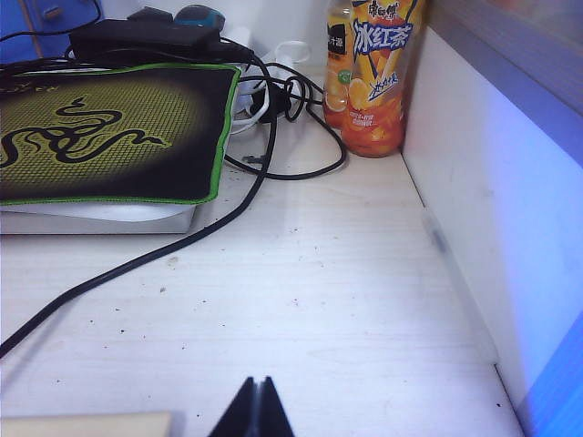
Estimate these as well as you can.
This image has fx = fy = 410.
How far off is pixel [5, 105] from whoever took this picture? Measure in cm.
I'd estimate 39 cm.
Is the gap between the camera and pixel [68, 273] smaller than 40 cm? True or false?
True
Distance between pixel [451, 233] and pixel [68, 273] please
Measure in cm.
Close to 29 cm.
